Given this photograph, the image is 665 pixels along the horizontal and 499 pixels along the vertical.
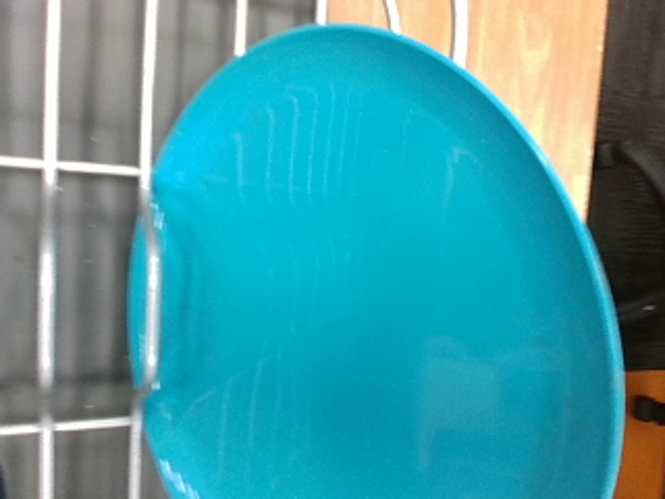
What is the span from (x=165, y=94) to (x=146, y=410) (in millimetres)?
118

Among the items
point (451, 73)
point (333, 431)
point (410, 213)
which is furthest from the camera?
point (333, 431)

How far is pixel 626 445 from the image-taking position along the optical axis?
143.0 cm

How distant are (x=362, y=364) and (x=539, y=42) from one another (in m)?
0.24

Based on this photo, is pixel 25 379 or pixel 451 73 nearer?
pixel 451 73

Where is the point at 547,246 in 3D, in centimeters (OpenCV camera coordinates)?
(4.5, 0.0, 13.9)

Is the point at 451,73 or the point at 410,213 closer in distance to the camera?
the point at 451,73

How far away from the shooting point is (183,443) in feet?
0.75

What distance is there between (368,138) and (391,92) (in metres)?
0.01

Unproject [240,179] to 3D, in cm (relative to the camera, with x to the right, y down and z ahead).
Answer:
(-3.4, -2.2, 20.7)

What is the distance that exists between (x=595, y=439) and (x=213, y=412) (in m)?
0.14

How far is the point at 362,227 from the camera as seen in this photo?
0.18 metres

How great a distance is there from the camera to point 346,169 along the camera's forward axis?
0.591ft

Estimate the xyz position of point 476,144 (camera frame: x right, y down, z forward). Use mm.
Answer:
(31, -24, 150)

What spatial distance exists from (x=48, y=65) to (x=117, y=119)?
0.116 ft

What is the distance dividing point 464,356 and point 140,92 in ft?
0.52

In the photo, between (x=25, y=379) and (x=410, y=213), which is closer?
(x=410, y=213)

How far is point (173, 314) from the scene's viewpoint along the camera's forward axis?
0.23m

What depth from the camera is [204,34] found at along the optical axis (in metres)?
0.25

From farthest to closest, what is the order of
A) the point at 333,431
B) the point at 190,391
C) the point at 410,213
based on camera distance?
1. the point at 190,391
2. the point at 333,431
3. the point at 410,213

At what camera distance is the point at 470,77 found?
0.14 metres

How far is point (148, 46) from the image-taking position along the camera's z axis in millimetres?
217

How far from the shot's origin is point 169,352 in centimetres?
22.9
